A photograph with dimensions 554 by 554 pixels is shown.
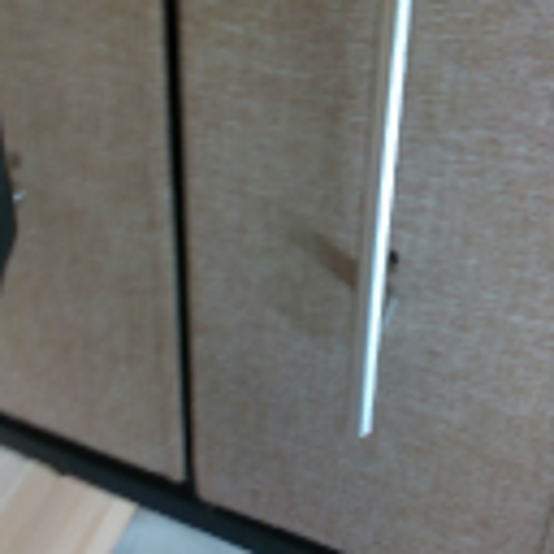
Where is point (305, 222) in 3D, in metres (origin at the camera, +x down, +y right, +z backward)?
(-0.020, 0.014, -0.266)

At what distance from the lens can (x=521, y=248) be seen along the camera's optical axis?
0.237 meters

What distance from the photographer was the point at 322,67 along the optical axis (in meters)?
0.242

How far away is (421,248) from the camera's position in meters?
0.251

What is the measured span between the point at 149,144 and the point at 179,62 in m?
0.038

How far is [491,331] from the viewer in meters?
0.251

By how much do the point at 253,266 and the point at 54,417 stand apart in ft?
0.584

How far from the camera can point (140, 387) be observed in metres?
0.333

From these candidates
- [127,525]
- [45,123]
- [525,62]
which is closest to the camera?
[525,62]

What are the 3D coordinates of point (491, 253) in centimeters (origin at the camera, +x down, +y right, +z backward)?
(-0.7, 9.6, -24.1)

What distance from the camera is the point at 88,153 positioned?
295 mm

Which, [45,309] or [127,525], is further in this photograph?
[127,525]

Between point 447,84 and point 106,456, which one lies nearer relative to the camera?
point 447,84

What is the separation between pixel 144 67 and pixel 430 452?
0.684 ft

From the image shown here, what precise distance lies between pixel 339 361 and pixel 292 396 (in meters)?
0.034

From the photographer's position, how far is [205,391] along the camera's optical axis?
1.044 ft

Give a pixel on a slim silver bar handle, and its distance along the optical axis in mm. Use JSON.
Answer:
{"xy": [383, 218], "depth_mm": 230}

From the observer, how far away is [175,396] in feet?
1.074
